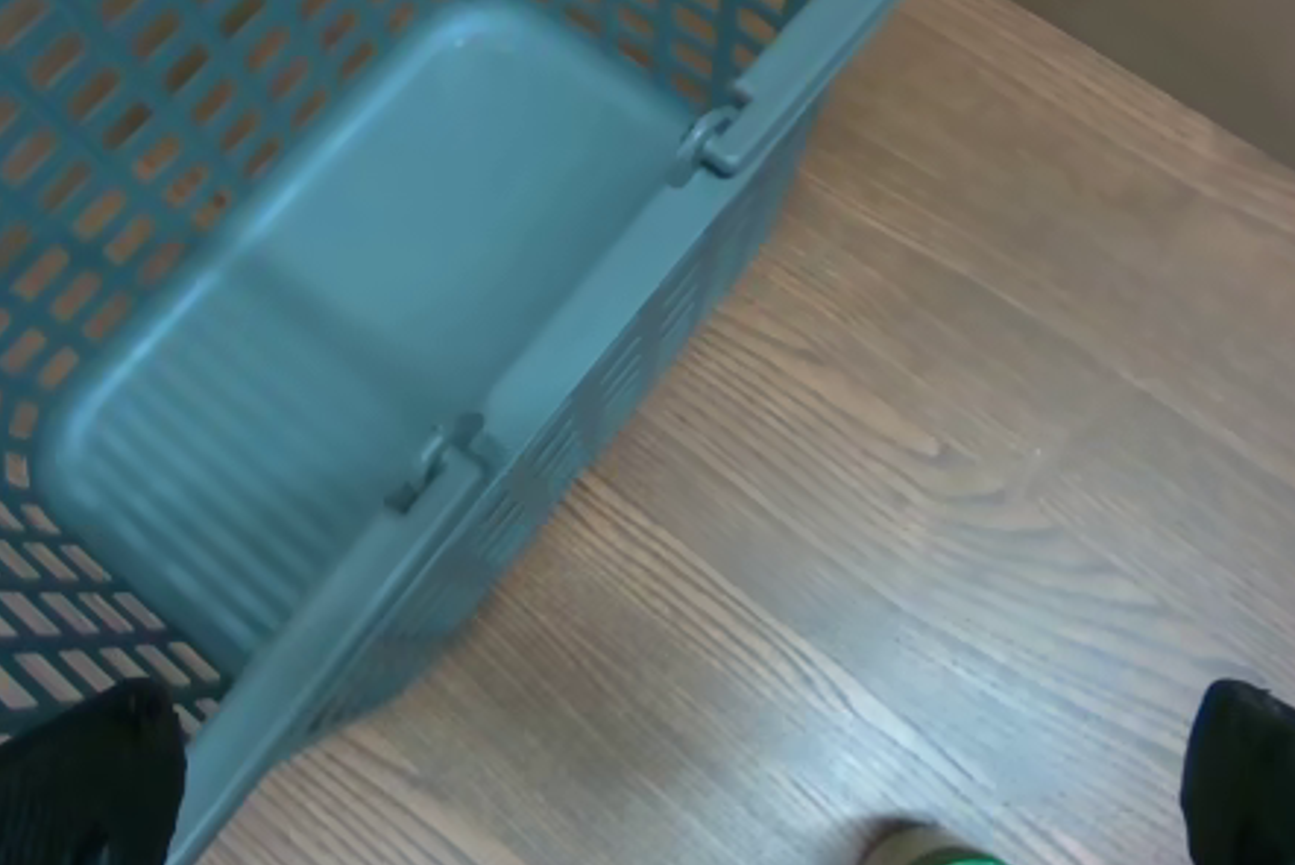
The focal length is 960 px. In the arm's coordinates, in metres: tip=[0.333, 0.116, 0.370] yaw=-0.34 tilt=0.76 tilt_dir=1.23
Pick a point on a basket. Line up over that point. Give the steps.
Basket: at (317, 397)
Going straight down, the gripper lands at: (658, 702)
Error right in the image ≈ -0.177 m
Error up in the image ≈ 0.146 m
Image right, in the arm's axes = (cos(yaw), sin(yaw)) = (cos(-0.34), sin(-0.34)) = (0.943, -0.333)
Image up, in the arm's axes = (-sin(yaw), cos(yaw)) = (0.333, 0.943)
Move = error right × image right + error up × image up = -0.177 × (0.943, -0.333) + 0.146 × (0.333, 0.943) = (-0.118, 0.197) m
Target = tip + move = (0.333, 0.116) + (-0.118, 0.197) = (0.215, 0.313) m
Length of the move = √((-0.118)² + 0.197²) = 0.230 m
Already lined up (within 0.02 m)? 0.230 ≥ 0.02, so no
